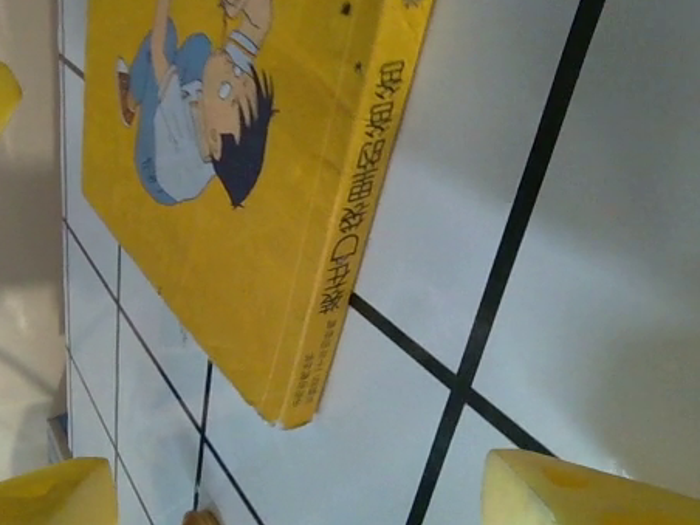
From the wrist camera view, how far is the book at (251, 113) from the fingertips? The gap is 90 mm.
